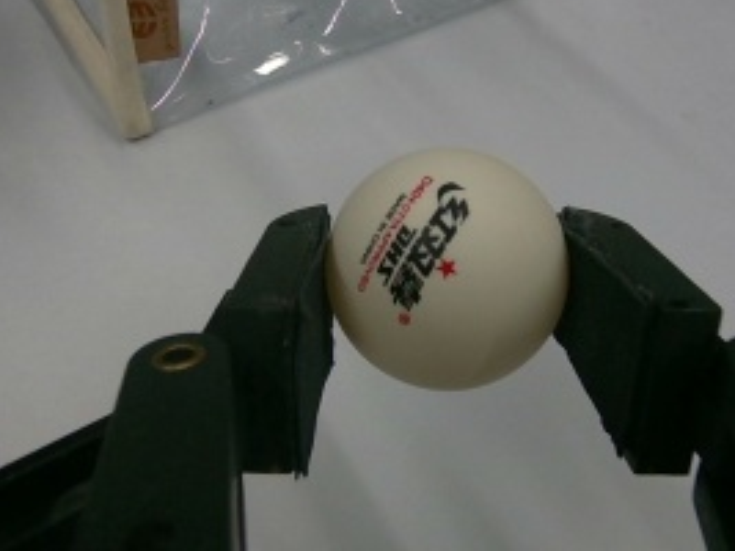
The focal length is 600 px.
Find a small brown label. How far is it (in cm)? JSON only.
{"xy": [152, 15], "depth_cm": 21.4}
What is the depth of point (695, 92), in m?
0.27
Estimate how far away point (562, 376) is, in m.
0.19
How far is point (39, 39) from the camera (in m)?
0.26
